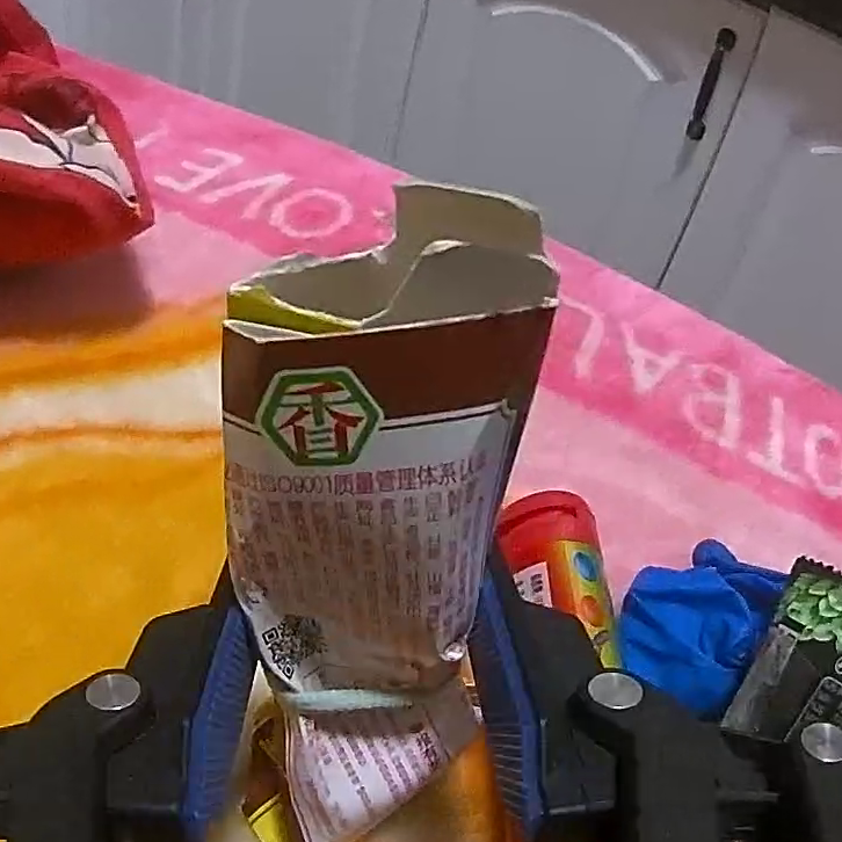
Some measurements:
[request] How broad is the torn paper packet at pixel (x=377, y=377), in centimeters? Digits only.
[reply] 3.5
